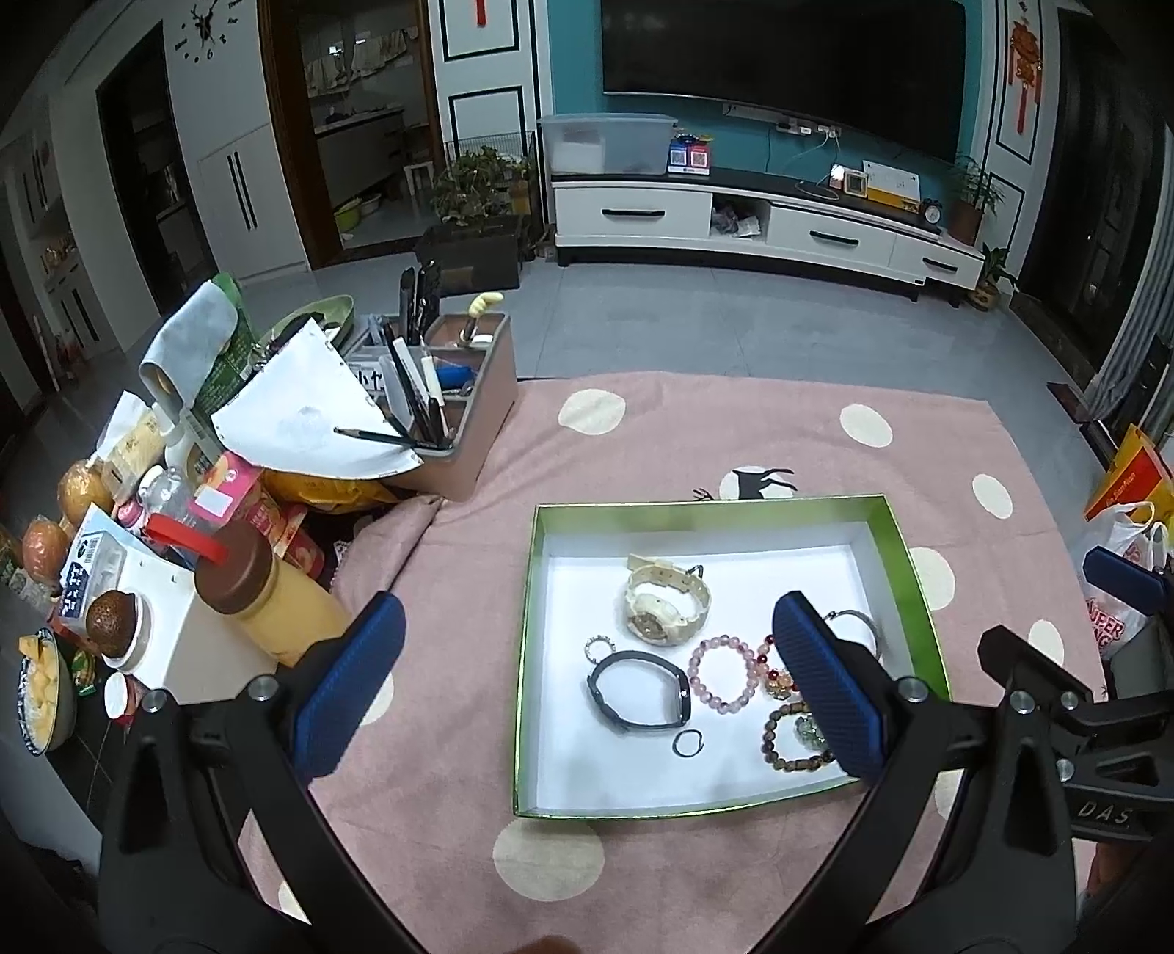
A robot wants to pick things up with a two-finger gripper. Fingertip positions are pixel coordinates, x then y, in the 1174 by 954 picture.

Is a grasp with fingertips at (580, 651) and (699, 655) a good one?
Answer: No

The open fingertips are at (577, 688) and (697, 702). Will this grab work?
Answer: Yes

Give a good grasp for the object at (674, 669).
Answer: [[578, 673], [701, 708]]

